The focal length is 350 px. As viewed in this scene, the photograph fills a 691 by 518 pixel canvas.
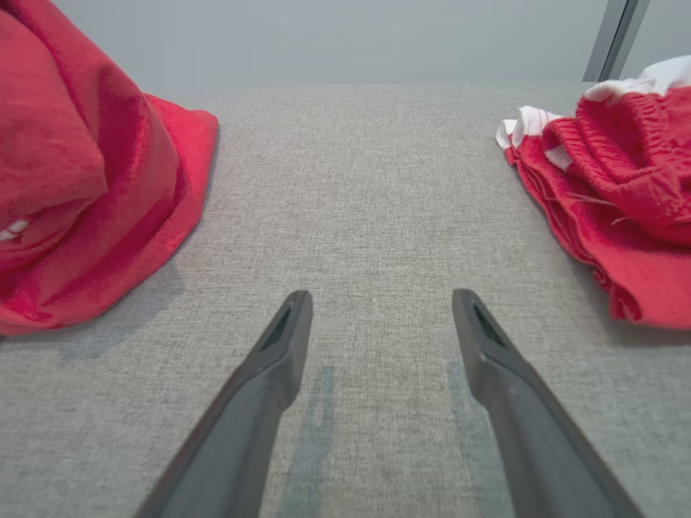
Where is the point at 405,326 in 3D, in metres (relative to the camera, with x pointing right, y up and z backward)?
(0.023, -0.026, -0.133)

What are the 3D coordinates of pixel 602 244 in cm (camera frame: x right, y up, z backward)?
(10.1, 0.6, -12.6)

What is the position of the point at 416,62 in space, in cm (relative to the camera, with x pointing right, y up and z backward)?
(11.8, 32.8, -58.3)

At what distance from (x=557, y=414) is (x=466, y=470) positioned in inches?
2.09

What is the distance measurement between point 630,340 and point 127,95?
214 mm

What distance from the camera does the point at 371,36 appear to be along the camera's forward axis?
56.9 centimetres

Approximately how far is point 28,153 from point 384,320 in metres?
0.120

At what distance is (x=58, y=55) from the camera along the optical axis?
0.408 feet

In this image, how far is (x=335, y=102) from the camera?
29.6cm

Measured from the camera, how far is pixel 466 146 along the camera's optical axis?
0.219m

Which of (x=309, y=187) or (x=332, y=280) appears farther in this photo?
(x=309, y=187)

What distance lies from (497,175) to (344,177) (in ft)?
0.287

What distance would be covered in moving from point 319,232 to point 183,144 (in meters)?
0.115

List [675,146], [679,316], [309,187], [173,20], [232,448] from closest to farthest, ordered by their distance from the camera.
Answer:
[232,448] → [679,316] → [675,146] → [309,187] → [173,20]

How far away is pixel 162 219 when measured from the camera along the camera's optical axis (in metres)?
0.183

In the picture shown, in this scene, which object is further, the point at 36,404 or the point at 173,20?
the point at 173,20

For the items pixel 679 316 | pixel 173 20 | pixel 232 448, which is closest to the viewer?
pixel 232 448

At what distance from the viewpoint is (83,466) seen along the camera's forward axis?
118mm

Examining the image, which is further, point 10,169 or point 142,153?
point 142,153

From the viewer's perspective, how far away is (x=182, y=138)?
23.4 centimetres

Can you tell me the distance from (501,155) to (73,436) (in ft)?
0.787

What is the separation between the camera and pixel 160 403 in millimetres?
128

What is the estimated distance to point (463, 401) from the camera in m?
0.111
